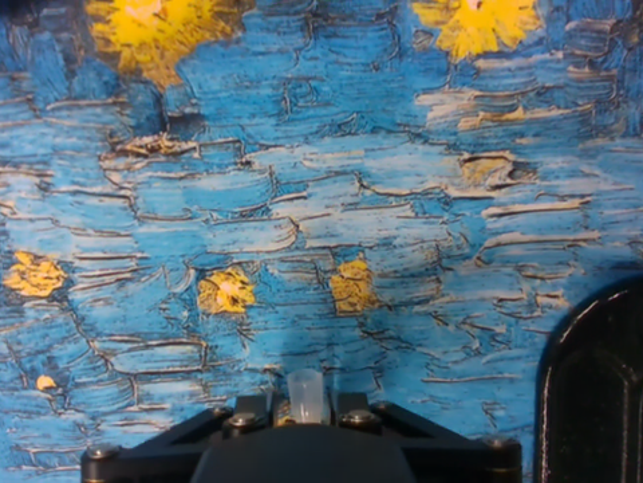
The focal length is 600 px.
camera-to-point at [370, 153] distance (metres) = 0.25
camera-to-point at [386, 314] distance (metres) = 0.26
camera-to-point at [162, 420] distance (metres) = 0.27
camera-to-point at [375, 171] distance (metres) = 0.25
